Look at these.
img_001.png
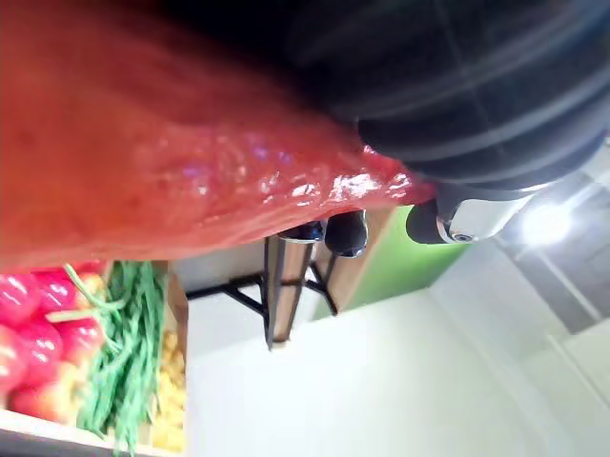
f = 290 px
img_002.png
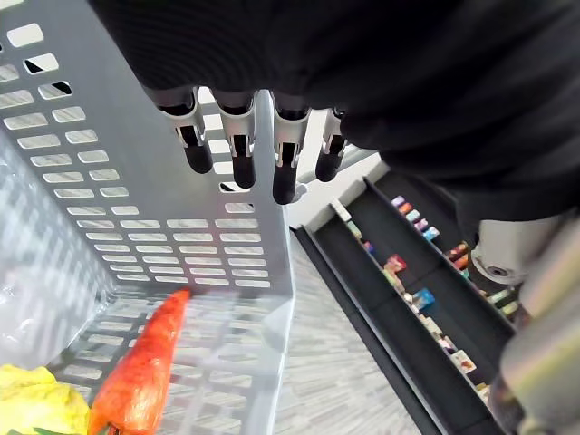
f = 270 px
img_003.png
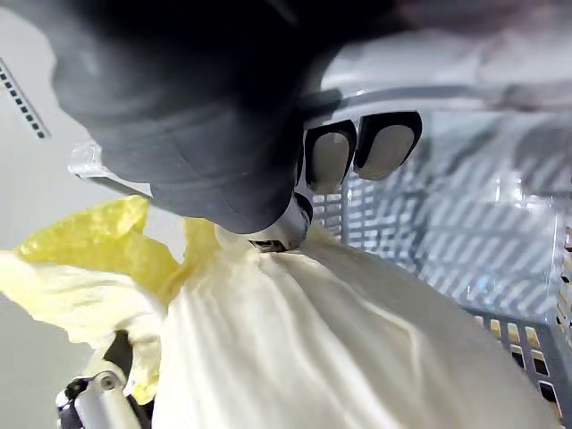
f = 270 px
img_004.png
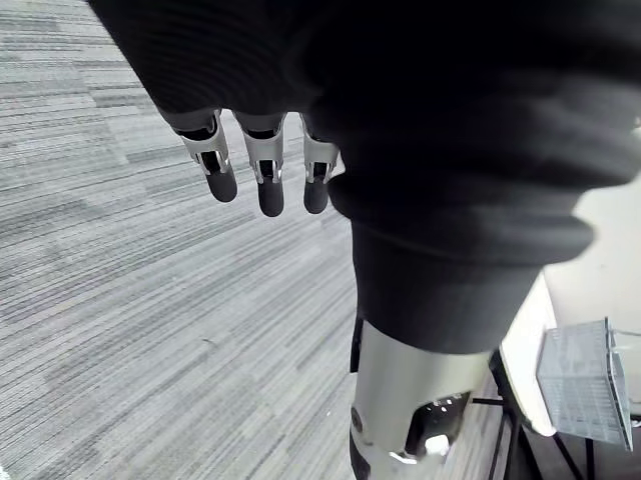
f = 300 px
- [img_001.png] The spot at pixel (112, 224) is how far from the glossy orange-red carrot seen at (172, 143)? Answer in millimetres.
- 22 mm.
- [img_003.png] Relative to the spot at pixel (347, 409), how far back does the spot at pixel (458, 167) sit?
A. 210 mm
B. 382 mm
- A. 210 mm
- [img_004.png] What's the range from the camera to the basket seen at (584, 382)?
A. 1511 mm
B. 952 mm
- B. 952 mm
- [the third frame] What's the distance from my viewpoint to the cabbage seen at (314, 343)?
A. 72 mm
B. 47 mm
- A. 72 mm
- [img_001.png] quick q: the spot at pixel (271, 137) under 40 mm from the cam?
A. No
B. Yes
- A. No
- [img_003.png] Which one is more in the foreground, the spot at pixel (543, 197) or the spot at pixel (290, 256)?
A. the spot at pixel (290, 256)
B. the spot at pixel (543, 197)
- A. the spot at pixel (290, 256)
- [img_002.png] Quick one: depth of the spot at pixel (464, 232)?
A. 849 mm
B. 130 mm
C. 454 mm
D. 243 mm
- B. 130 mm
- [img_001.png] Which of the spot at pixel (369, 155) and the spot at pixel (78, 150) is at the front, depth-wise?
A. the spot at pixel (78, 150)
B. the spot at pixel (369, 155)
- A. the spot at pixel (78, 150)
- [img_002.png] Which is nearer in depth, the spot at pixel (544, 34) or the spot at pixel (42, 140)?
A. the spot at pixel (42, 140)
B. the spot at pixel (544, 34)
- B. the spot at pixel (544, 34)
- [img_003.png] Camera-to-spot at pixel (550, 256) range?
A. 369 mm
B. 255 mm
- B. 255 mm
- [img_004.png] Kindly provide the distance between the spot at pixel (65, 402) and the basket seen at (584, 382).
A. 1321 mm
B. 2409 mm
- A. 1321 mm
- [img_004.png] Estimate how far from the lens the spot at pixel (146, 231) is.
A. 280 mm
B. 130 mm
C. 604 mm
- C. 604 mm
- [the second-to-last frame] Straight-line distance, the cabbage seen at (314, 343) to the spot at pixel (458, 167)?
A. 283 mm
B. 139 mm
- A. 283 mm
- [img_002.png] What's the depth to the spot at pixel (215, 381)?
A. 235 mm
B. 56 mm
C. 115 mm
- A. 235 mm
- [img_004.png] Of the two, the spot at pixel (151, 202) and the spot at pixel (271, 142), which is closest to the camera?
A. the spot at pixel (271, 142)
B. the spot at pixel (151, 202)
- A. the spot at pixel (271, 142)
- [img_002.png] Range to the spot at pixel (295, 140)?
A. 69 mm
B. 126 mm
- B. 126 mm
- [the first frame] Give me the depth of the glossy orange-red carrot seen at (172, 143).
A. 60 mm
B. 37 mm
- A. 60 mm
